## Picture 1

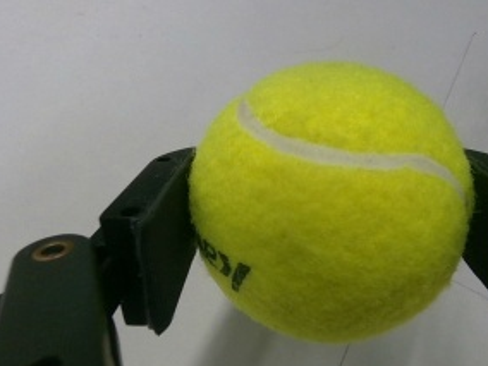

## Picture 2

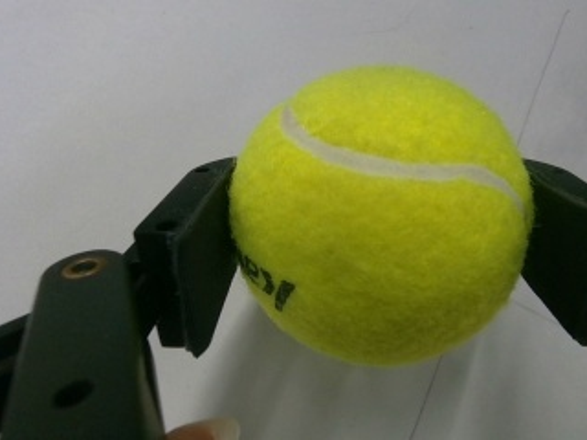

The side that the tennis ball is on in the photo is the right.
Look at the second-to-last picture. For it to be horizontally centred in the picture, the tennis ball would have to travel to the left.
